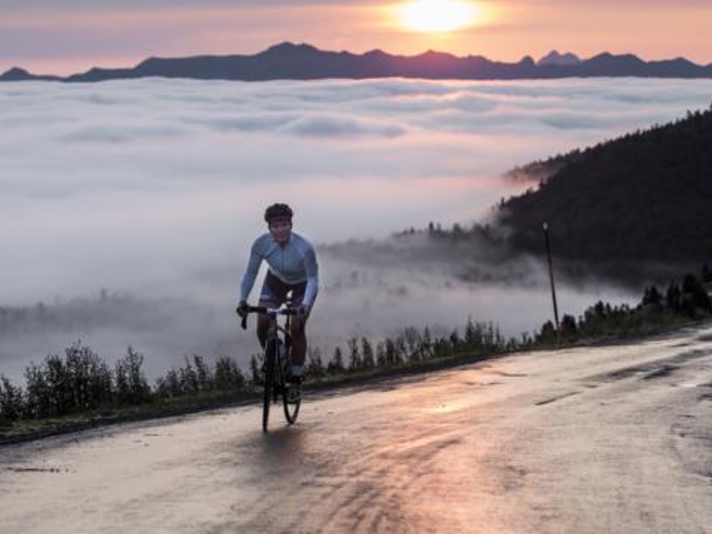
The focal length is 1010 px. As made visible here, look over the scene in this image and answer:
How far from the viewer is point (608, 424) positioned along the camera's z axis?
10282 mm

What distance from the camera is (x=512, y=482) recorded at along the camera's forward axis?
24.4 ft

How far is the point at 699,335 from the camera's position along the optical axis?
2405cm

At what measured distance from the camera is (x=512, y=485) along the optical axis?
7.34m

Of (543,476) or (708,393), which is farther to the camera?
(708,393)

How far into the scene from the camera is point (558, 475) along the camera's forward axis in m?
7.66

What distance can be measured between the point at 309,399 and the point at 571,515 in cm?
854

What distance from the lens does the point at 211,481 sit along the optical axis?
26.2ft

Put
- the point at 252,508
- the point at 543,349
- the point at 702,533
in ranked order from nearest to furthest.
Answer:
the point at 702,533, the point at 252,508, the point at 543,349

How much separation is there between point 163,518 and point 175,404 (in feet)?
29.7

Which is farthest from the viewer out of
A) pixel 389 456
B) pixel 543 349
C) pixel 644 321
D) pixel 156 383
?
pixel 644 321

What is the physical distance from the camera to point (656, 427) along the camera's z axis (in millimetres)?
9983

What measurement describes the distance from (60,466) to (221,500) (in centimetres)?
273

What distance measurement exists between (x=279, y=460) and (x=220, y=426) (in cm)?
302

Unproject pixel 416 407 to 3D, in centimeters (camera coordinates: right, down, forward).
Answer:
(74, 174, 1253)

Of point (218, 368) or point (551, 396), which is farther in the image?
point (218, 368)

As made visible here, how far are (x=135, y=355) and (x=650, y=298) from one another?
204 feet

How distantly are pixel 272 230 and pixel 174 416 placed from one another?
357 centimetres

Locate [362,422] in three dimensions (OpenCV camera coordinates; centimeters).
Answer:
(8, 172, 1127)

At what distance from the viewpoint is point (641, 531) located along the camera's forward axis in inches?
232

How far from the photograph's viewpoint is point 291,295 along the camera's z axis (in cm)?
1165

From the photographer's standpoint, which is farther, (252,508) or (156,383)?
(156,383)

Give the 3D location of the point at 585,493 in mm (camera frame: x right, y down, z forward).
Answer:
(1594, 1574, 6989)
